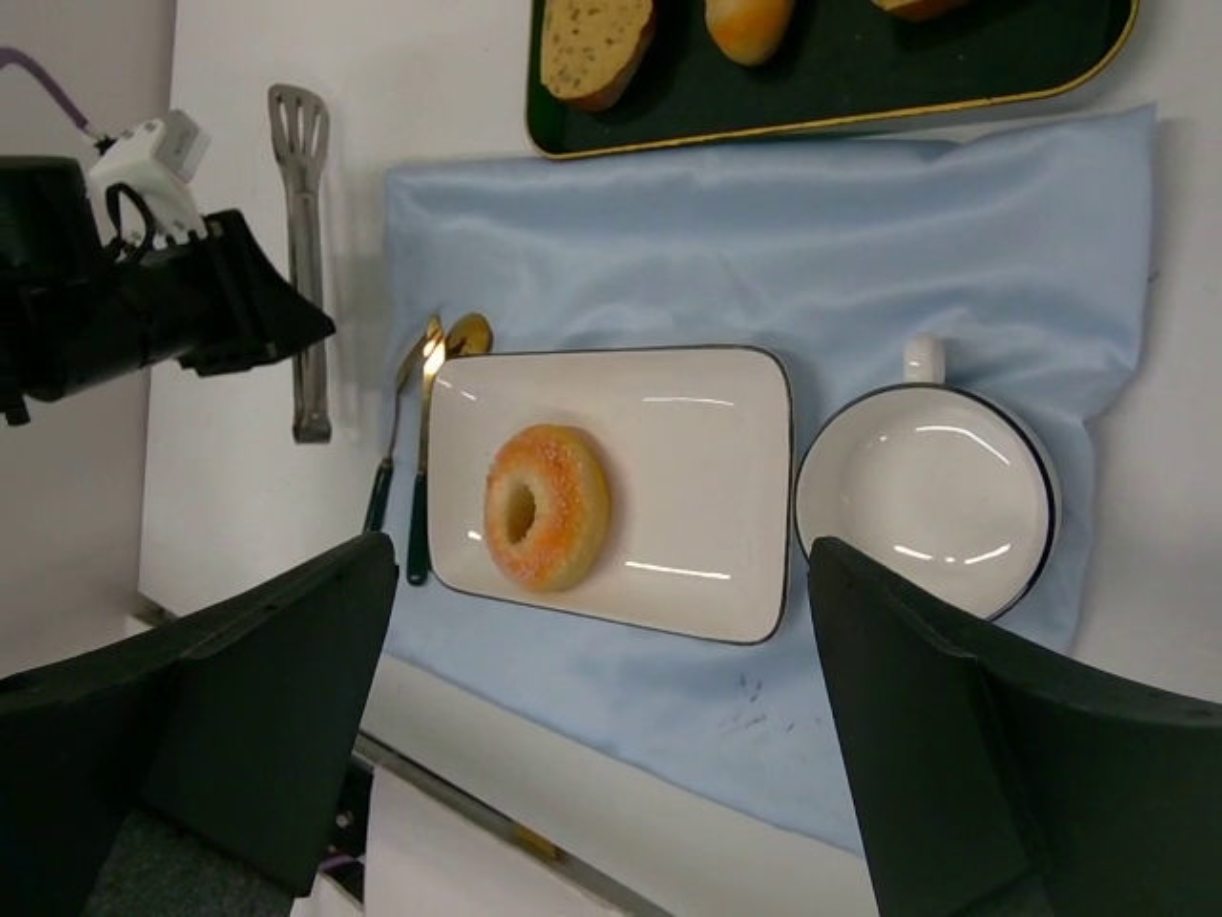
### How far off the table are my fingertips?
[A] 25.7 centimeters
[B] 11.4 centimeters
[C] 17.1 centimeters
A

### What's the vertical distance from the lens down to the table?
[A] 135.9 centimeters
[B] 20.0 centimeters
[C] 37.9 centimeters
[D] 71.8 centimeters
C

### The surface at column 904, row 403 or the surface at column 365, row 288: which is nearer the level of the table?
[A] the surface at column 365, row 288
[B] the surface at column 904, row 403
A

